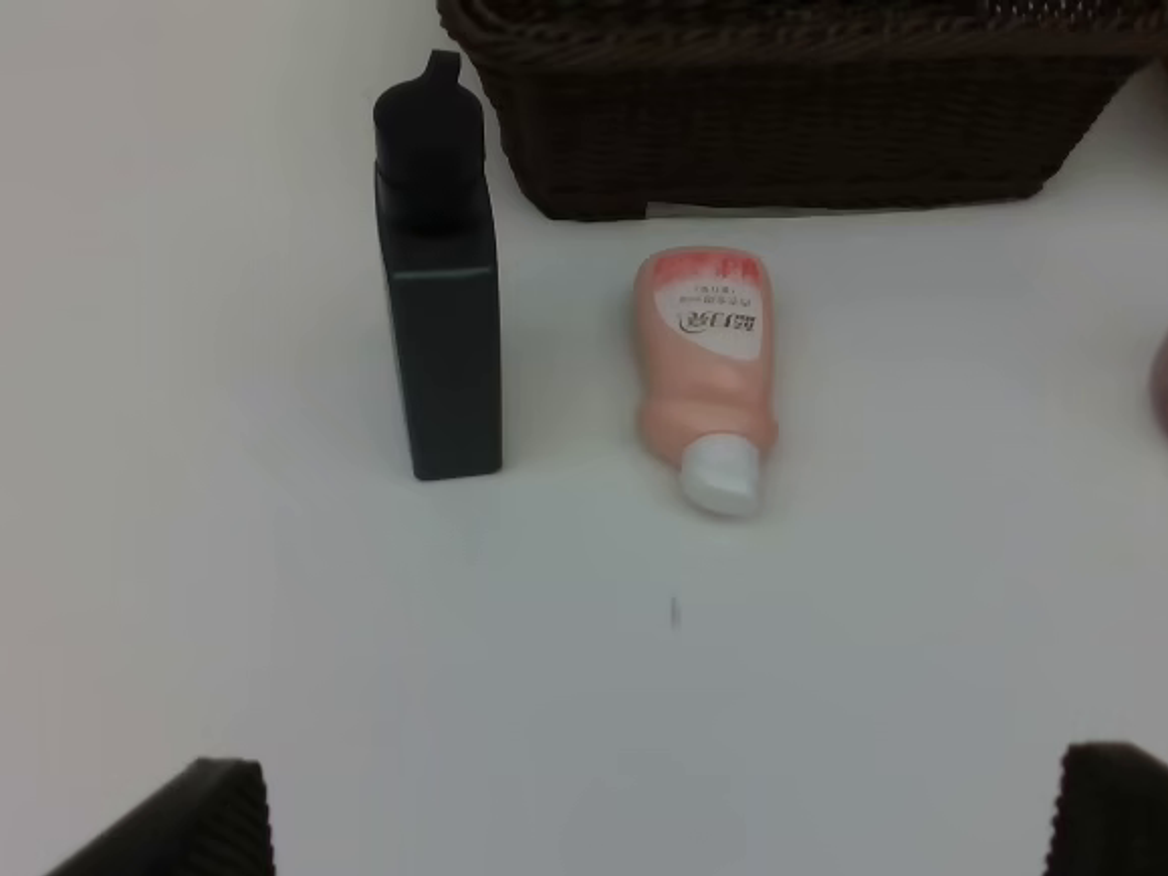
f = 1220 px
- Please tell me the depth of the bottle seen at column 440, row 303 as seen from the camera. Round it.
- The depth is 38 centimetres.
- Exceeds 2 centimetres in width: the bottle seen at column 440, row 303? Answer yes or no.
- Yes
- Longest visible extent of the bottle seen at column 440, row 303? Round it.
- It comes to about 14 centimetres.
